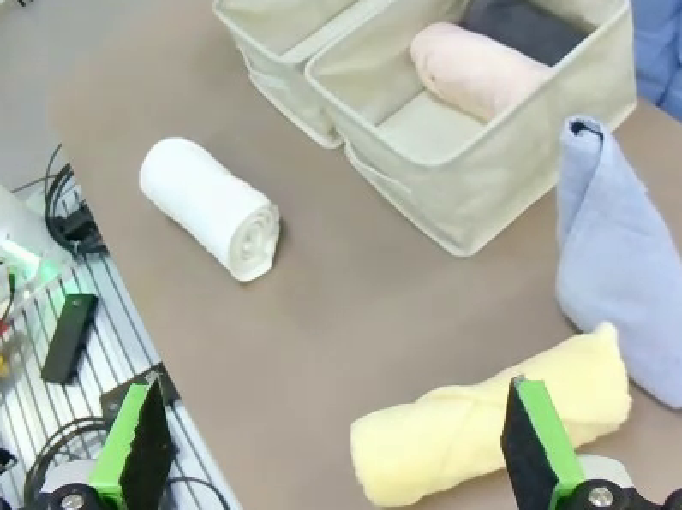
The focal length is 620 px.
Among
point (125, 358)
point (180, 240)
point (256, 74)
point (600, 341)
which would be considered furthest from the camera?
point (125, 358)

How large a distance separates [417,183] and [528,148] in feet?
0.36

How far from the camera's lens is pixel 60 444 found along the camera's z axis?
2.598ft

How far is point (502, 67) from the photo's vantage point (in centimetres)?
58.7

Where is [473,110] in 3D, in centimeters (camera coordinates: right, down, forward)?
(14.4, -15.5, 64.8)

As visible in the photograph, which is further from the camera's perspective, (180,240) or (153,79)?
(153,79)

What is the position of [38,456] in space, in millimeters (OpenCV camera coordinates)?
(-430, 293, 786)

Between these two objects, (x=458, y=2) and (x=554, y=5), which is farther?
(x=458, y=2)

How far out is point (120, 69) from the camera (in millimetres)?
990

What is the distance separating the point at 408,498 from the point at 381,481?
0.03 m

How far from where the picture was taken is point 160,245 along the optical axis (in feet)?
2.46

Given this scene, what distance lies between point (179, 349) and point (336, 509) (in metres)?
0.25

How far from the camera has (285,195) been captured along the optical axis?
721 millimetres

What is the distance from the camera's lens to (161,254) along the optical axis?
29.06 inches

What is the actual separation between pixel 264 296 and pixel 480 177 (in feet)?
0.87

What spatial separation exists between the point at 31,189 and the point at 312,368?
2.752 ft

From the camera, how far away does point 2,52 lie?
122.64 inches

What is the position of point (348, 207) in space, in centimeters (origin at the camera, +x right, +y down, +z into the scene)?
(0.9, -5.2, 68.1)

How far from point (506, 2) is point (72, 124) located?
714 millimetres

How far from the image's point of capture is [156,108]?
0.89 metres

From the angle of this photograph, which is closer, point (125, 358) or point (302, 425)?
point (302, 425)

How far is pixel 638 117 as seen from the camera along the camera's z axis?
2.025 feet

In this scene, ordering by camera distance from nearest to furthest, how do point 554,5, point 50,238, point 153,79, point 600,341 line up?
point 600,341
point 554,5
point 153,79
point 50,238
